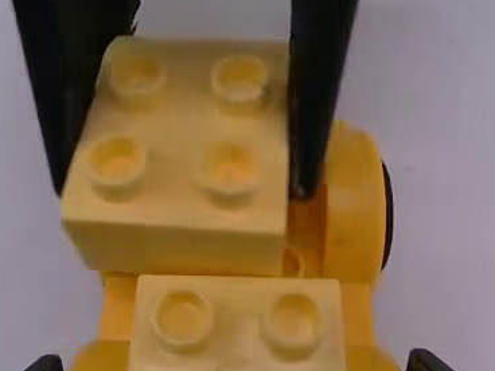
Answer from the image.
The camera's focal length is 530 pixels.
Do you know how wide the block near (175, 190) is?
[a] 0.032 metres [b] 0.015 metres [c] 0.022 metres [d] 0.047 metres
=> a
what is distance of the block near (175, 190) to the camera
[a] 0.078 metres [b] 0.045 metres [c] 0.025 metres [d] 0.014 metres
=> a
